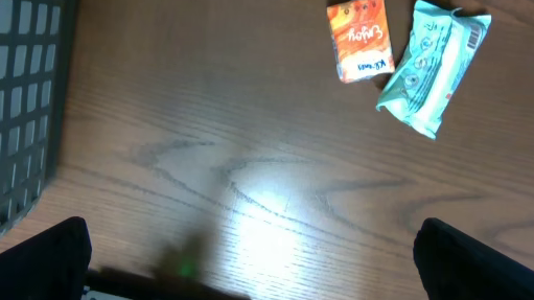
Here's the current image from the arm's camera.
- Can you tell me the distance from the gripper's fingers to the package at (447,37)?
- approximately 31.2 centimeters
